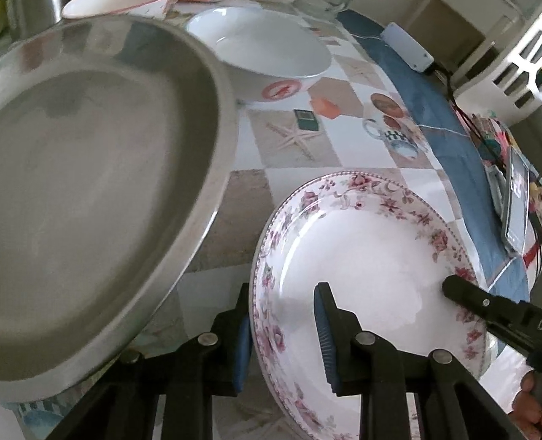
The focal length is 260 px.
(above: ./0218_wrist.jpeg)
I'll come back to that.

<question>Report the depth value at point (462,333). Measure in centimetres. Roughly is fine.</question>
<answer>14 cm</answer>
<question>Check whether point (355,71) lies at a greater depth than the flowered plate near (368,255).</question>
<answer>yes</answer>
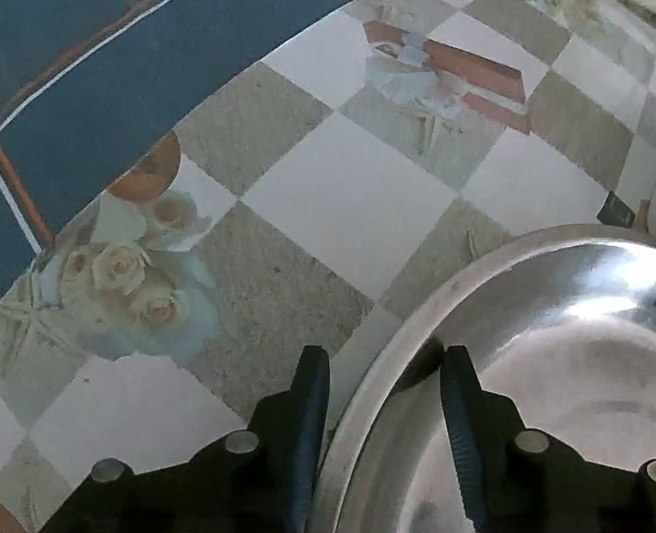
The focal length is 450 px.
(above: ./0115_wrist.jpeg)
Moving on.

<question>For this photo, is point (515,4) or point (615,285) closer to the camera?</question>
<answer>point (615,285)</answer>
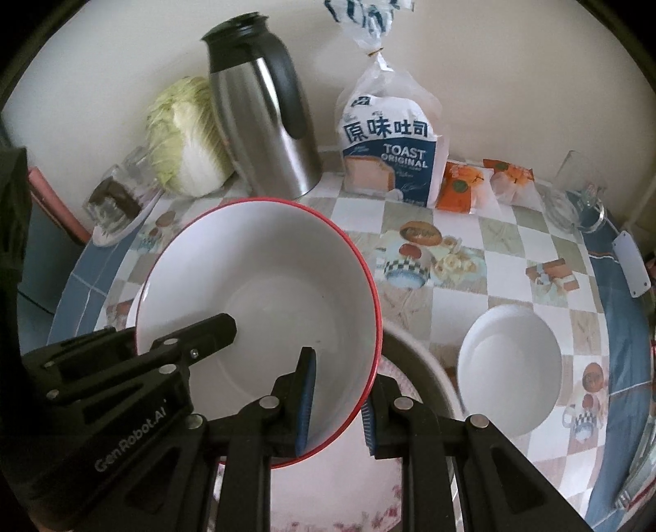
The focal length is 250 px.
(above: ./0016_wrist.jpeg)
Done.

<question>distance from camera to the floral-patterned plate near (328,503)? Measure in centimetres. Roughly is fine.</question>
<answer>15 cm</answer>
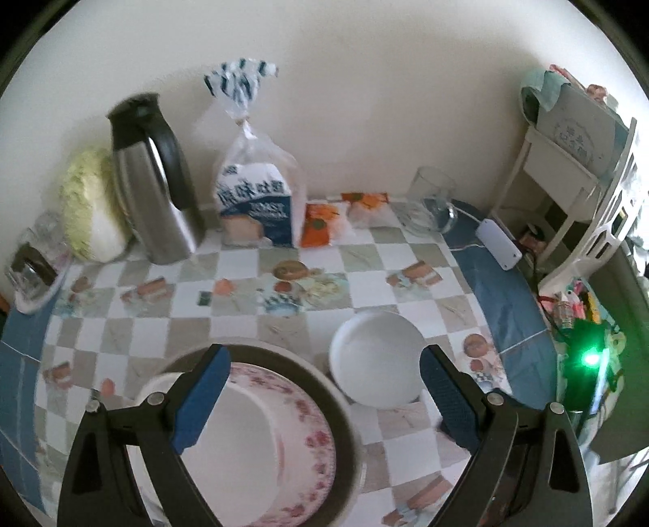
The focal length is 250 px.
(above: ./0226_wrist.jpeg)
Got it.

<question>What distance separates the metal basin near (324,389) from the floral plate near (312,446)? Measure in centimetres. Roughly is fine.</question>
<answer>6 cm</answer>
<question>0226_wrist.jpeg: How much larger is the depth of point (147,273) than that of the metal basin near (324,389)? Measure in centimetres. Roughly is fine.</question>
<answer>13 cm</answer>
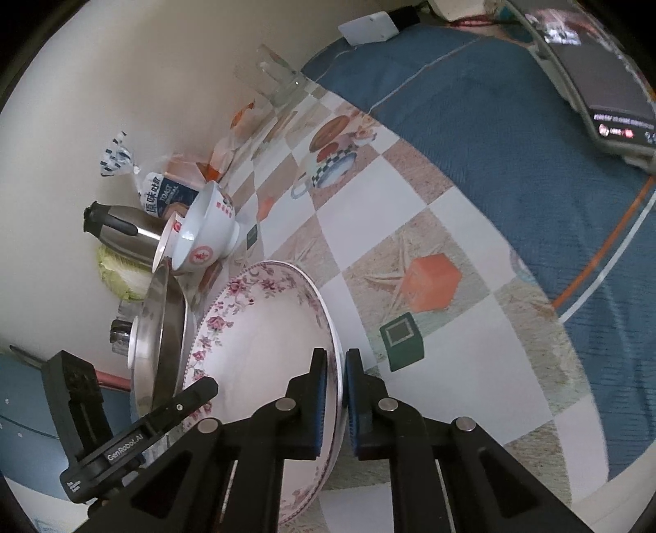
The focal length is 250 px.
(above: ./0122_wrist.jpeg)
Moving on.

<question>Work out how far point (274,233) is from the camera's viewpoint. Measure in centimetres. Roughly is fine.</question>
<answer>22 cm</answer>
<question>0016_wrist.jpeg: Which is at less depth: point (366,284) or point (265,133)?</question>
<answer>point (366,284)</answer>
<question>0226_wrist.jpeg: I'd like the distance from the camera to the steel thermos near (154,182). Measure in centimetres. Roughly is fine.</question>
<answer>27 cm</answer>
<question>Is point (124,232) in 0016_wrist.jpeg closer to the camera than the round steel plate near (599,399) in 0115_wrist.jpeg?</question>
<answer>no</answer>
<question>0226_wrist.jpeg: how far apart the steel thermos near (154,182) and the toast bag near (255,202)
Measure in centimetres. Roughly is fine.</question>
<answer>15 cm</answer>
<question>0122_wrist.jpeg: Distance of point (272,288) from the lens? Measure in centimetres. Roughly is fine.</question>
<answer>17 cm</answer>
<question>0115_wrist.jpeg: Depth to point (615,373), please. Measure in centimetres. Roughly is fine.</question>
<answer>14 cm</answer>
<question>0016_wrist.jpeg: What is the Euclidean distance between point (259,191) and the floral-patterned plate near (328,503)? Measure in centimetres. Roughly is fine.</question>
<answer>38 cm</answer>
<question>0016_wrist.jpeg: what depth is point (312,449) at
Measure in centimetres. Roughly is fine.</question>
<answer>8 cm</answer>
